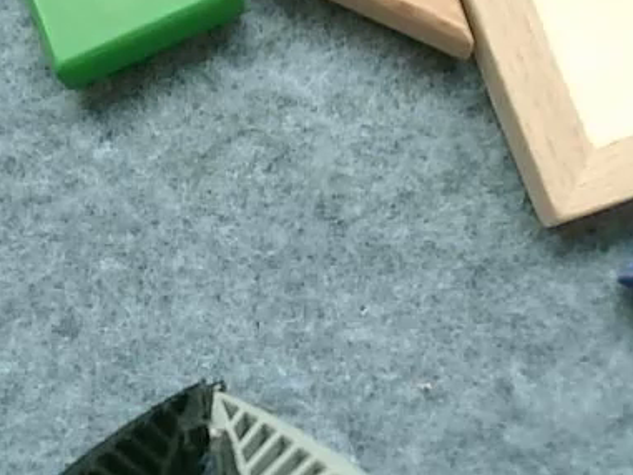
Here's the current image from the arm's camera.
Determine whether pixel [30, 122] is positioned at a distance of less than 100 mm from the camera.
No.
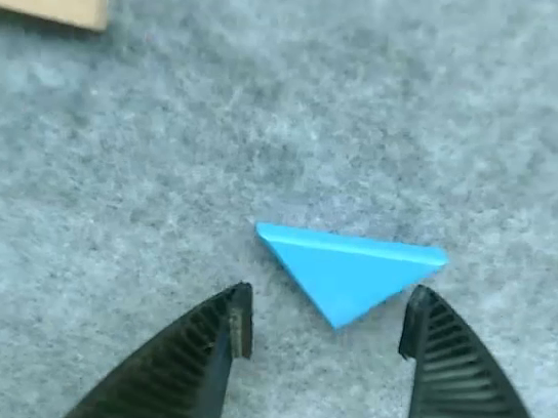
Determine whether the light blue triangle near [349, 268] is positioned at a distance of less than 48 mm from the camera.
No.
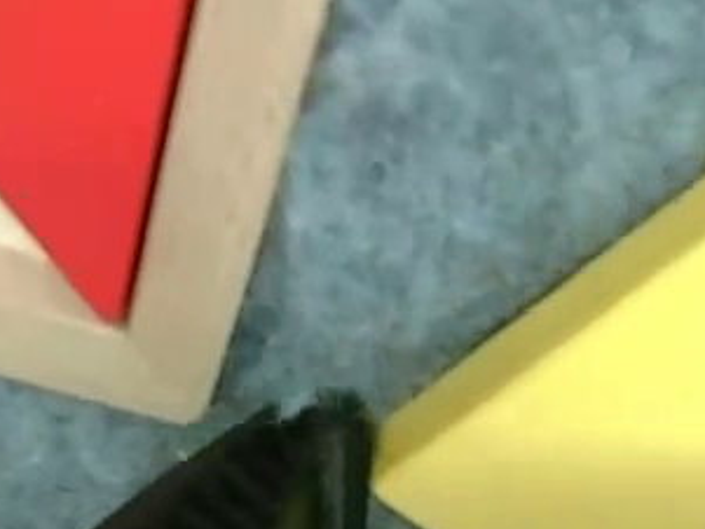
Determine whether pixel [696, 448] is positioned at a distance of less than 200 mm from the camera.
Yes.
